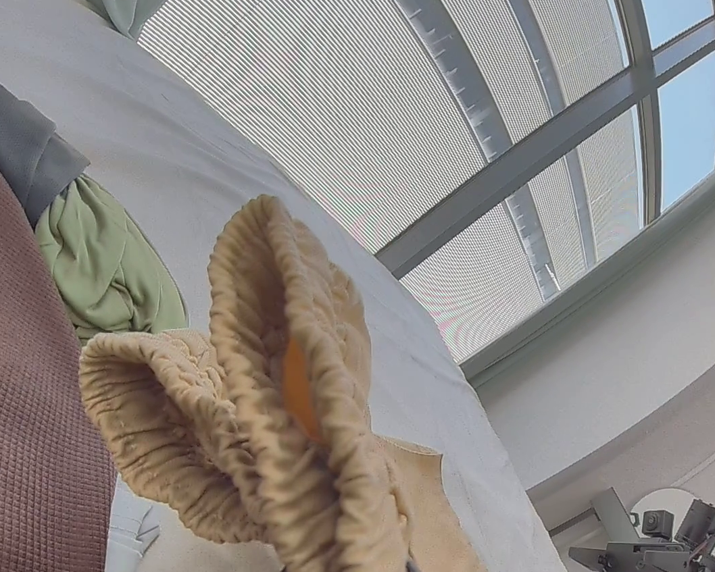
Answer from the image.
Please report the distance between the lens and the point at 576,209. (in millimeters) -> 1747
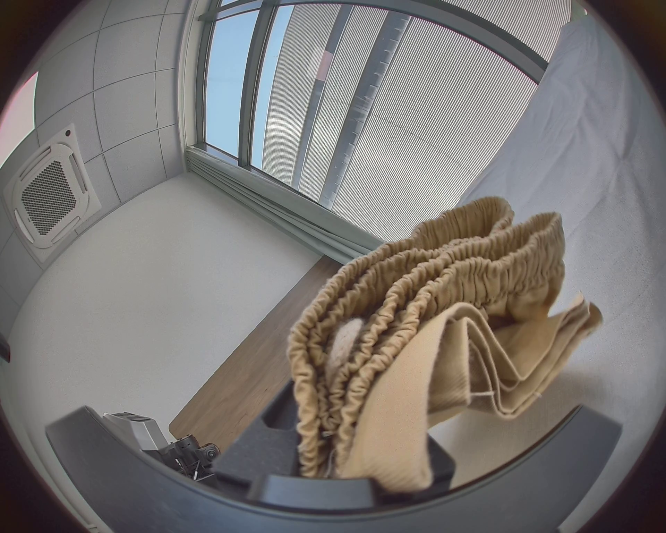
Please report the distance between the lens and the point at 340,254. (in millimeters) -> 1231
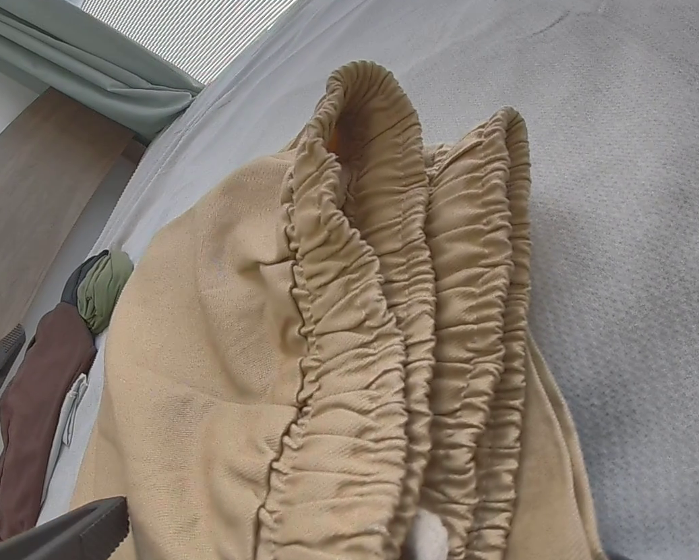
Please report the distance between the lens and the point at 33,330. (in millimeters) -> 688
